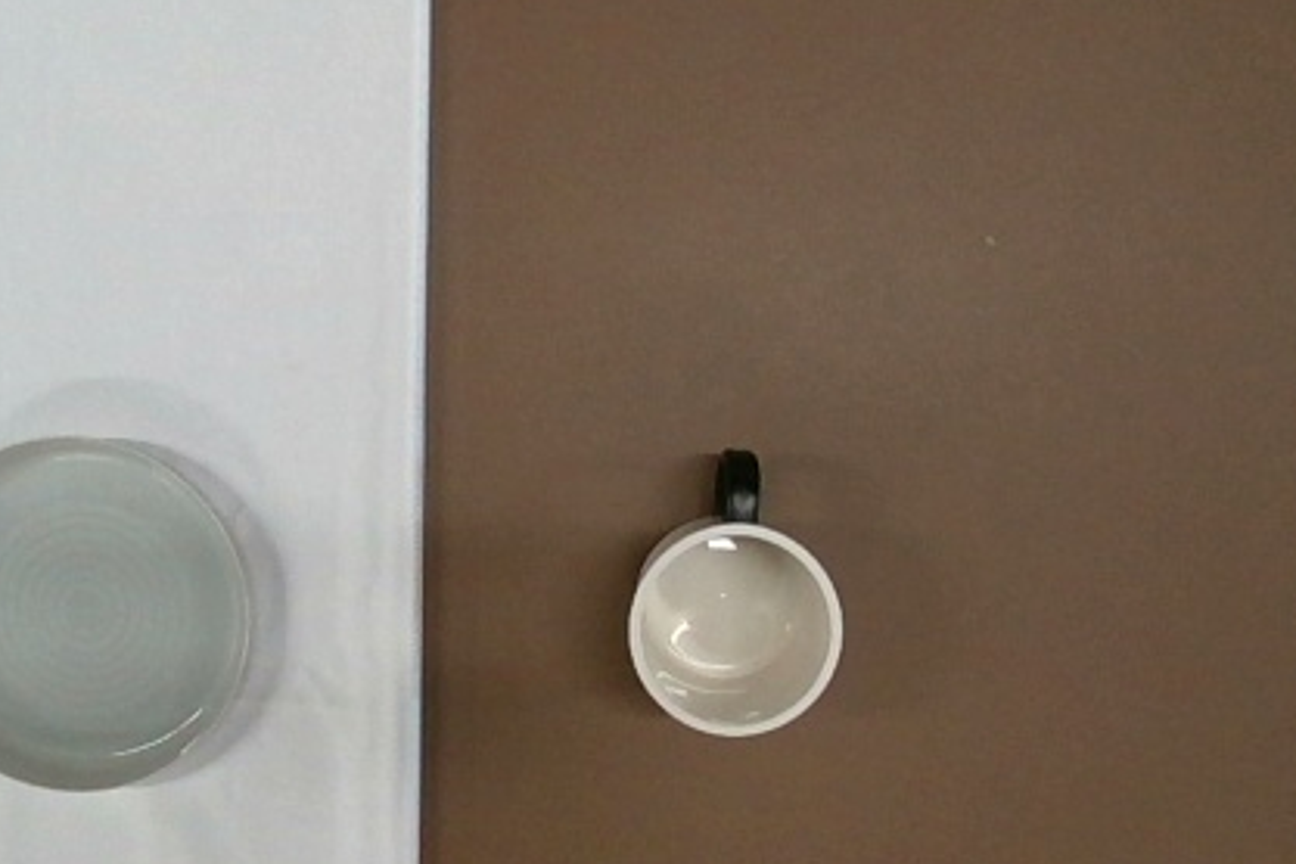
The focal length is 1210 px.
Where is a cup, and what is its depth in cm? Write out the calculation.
Pixel: (738, 623)
Edges: (674, 530), (789, 718)
Size in pixels = sqrt((789 - 674)**2 + (718 - 530)**2) = 220 px
Physical size ~ 10.7 cm
Depth = focal length * physical size / size in pixels = 1210 * 10.7 / 220 = 58.9 cm
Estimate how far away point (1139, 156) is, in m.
0.592
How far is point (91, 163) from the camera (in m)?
0.611
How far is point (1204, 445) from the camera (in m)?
0.603
